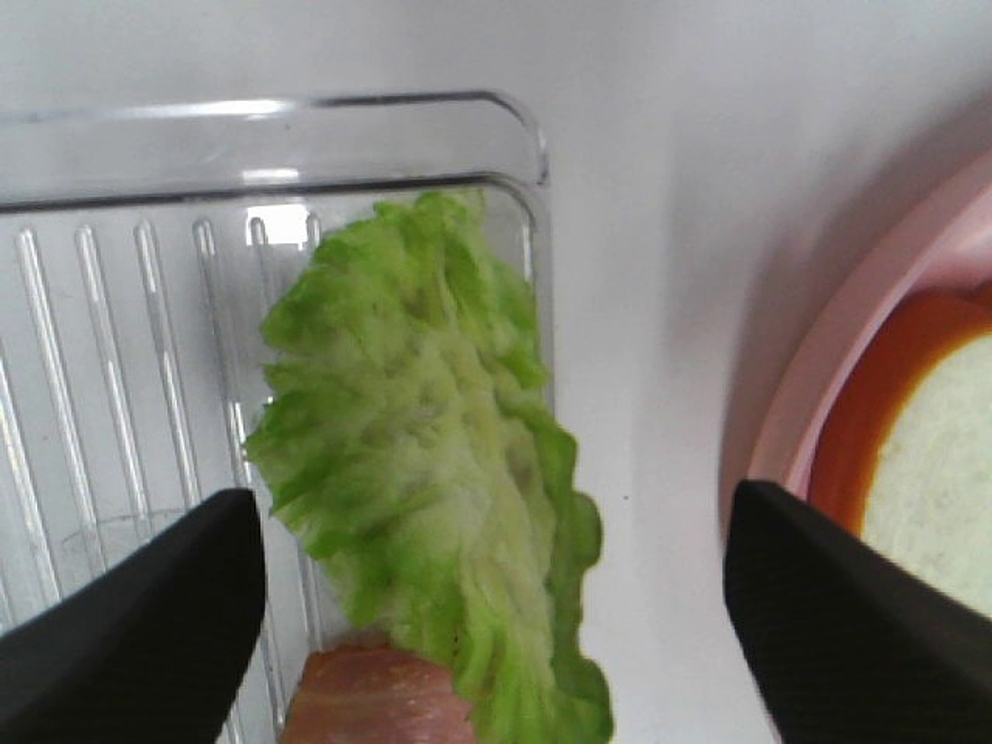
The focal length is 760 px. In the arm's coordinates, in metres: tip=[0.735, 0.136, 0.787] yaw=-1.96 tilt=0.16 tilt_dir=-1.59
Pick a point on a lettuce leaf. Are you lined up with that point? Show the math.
Lettuce leaf: at (417, 450)
Going straight down, the gripper lands at: (475, 481)
Offset right in the picture ≈ -0.009 m
Offset up in the picture ≈ -0.004 m
Picture right, in the arm's axes = (cos(yaw), sin(yaw)) = (cos(-1.96), sin(-1.96)) = (-0.379, -0.925)
Picture up, in the arm's axes = (-sin(yaw), cos(yaw)) = (0.925, -0.379)
Move = offset right × picture right + offset up × picture up = -0.009 × (-0.379, -0.925) + (-0.004) × (0.925, -0.379) = (0.000, 0.010) m
New position = tip + move = (0.735, 0.136) + (0.000, 0.010) = (0.735, 0.146) m
Length of the move = √(0.000² + 0.010²) = 0.010 m
Lined up (within 0.02 m)? 0.010 < 0.02, so yes
